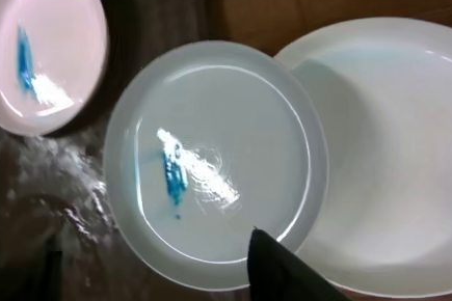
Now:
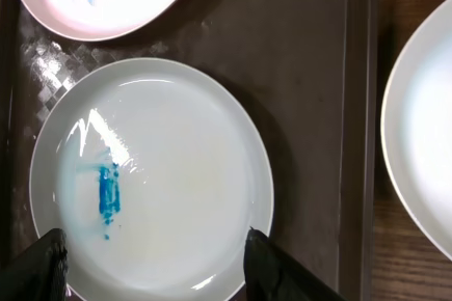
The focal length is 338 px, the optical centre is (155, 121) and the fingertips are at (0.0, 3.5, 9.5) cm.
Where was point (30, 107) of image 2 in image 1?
[2, 190]
